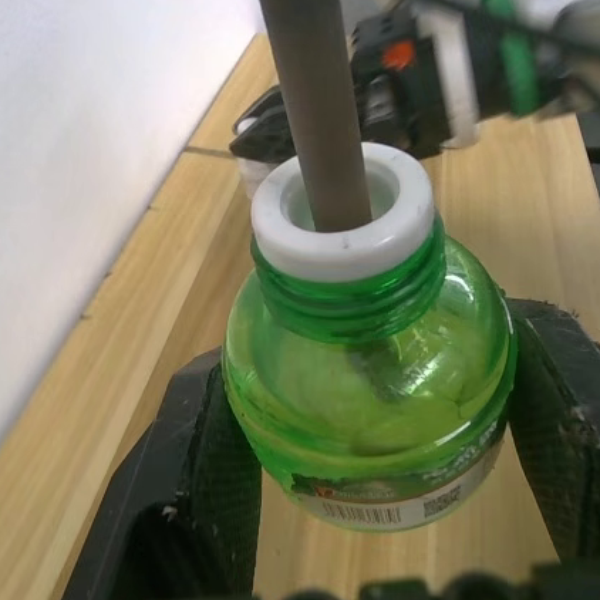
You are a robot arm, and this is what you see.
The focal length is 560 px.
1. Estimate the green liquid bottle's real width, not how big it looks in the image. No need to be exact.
4cm
